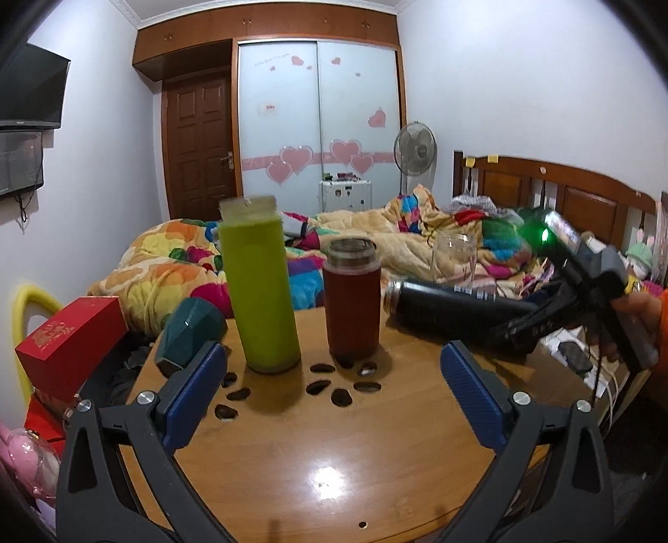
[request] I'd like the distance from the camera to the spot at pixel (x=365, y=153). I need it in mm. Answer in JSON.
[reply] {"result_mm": 2156}
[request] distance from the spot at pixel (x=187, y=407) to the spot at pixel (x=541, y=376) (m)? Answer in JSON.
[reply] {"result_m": 0.332}
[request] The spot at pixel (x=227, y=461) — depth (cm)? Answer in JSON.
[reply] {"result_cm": 15.6}
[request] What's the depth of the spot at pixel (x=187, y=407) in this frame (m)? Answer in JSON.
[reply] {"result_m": 0.071}
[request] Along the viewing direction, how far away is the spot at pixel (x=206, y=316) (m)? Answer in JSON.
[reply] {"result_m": 0.267}
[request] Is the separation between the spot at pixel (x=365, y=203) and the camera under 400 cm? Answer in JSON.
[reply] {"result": true}
